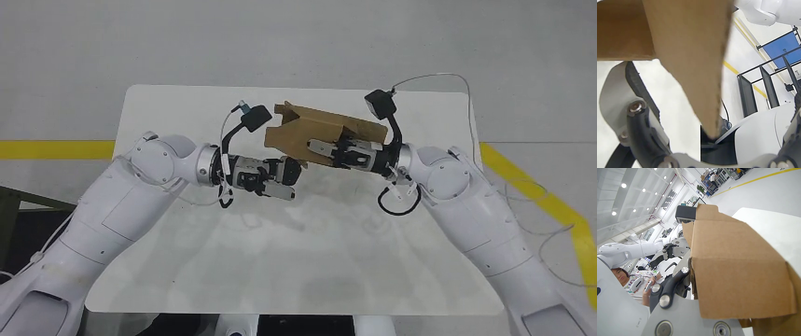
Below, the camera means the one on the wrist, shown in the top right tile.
### How far is the surface at (800, 133) from where the picture was taken?
7.1 cm

### How much more distant from the viewpoint is the surface at (681, 115) than the surface at (620, 134)?
33.4 cm

### Distance of the surface at (784, 32) from the lens?
354.9 cm

### From the camera's point of view, is the surface at (597, 121) more than 50 cm away? (yes/no)
no

### how far is the surface at (784, 32) from the surface at (681, 115) in real life
406.4 cm

### Give the depth of the surface at (753, 44) relative to the camera.
391.4 cm

### Tell me the distance from the viewpoint to the surface at (744, 122).
58.8 cm

### Distance, the surface at (753, 44) to the surface at (620, 134)?
424.3 cm

